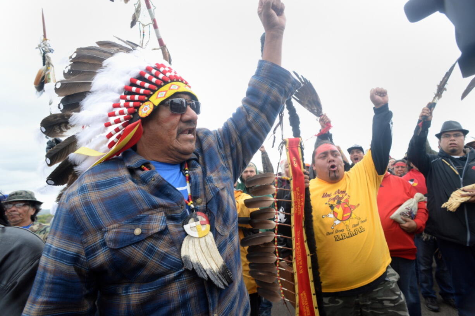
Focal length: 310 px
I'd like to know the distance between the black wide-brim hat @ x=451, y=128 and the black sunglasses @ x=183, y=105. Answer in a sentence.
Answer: A string stretched from the black wide-brim hat @ x=451, y=128 to the black sunglasses @ x=183, y=105 would measure 2.21 m.
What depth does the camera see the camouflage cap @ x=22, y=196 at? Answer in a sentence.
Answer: The camouflage cap @ x=22, y=196 is at a depth of 2.40 m.
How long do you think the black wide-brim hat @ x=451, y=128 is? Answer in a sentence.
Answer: Measured end to end, the black wide-brim hat @ x=451, y=128 is approximately 0.25 m.
